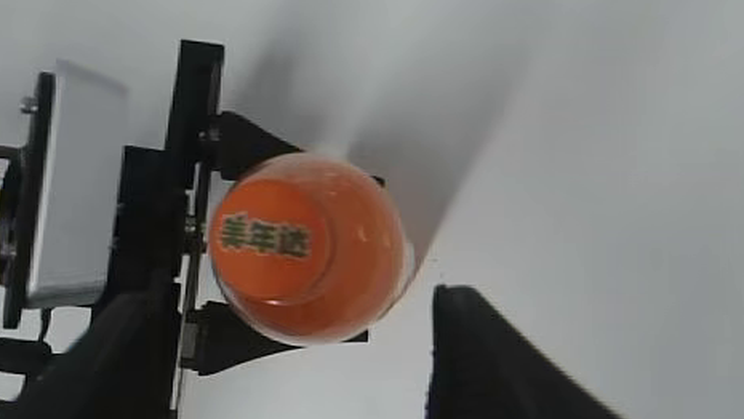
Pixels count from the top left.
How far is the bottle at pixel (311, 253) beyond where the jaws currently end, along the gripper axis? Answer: Still 67mm.
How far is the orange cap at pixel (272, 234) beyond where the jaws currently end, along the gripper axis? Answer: Still 69mm.
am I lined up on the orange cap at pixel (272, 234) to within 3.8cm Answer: Yes.
